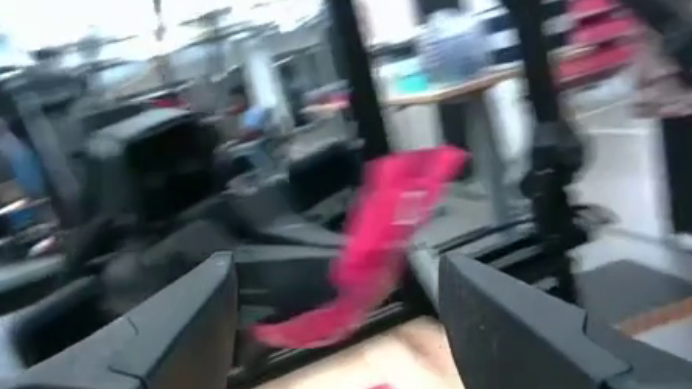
[request] What's the depth to the spot at (499, 49)?
[reply] 2.23m.
[request] The spot at (658, 7) and the spot at (608, 115): how much farther off is the second one?
[reply] 3.56m.
[request] How far is the spot at (428, 44) from where the picture was taken?
[reply] 2.30m.
[request] Estimate the camera's range to the spot at (548, 84).
[reply] 0.68m.
[request] Find the depth of the spot at (641, 249).
[reply] 2.51m.
[request] Camera-to-spot at (338, 28) range?
[reply] 0.56m.
